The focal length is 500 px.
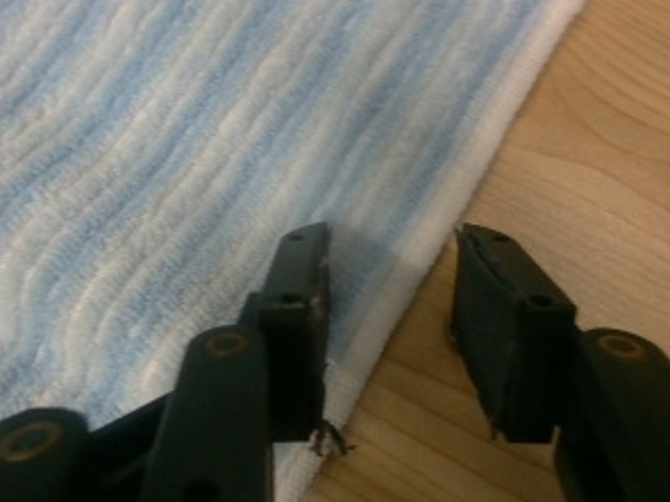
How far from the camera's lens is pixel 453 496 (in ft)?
0.36

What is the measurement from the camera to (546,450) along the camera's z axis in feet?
0.36

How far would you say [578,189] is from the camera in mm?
116

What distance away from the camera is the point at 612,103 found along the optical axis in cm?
11.8

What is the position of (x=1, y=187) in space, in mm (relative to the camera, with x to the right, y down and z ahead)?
(-80, -15, 120)

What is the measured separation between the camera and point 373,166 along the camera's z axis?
0.386ft

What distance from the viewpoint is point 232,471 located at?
50 millimetres

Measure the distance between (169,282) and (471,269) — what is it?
0.228ft

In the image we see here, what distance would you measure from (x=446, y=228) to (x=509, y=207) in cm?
1.6

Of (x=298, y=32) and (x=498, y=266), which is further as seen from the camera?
(x=298, y=32)

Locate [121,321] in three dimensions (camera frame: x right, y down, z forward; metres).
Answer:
(-0.049, 0.016, 0.115)

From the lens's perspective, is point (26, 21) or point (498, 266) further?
point (26, 21)

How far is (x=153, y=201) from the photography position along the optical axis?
11.8 cm

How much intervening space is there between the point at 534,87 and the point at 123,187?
0.10 metres

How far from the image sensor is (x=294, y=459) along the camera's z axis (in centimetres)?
11.1

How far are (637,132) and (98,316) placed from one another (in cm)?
13.5

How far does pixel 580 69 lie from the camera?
0.12 meters

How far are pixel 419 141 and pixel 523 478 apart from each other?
0.08 meters

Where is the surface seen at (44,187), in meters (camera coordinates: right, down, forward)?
(-0.070, -0.015, 0.119)

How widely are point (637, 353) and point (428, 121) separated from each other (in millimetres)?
72
